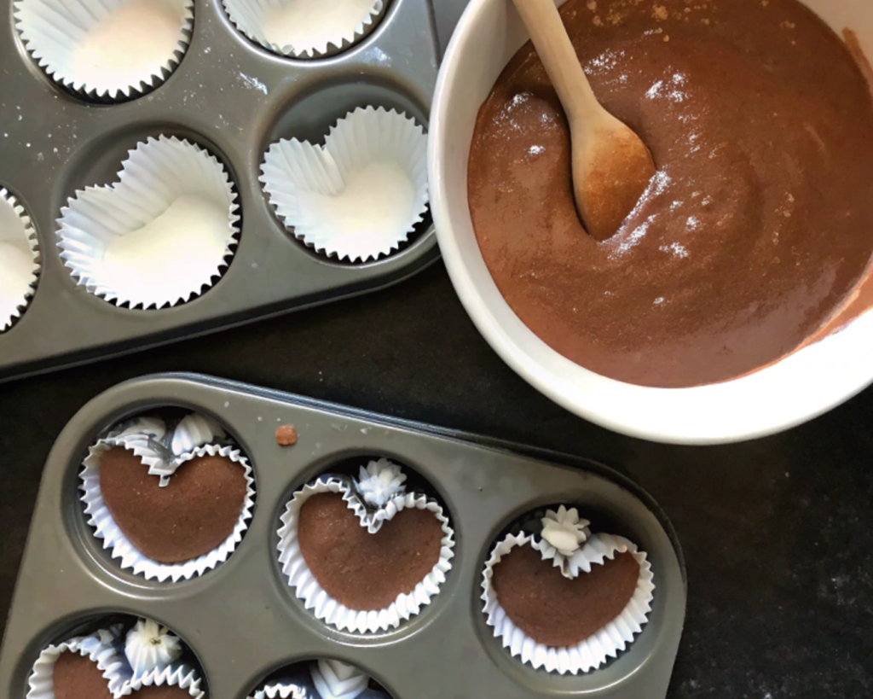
What distance is the pleated paper cup located at [153, 226] from the camera at in centimeters? Format: JSON
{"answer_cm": 40.3}
Estimate the distance from the camera to the muffin tin cup located at [383, 515]. (Unit: centimeters) Format: JSON
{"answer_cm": 37.6}
From this vantage point, how far off is the brown heart-shaped cake located at [561, 596] in centimeters? Format: JSON
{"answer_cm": 38.1}
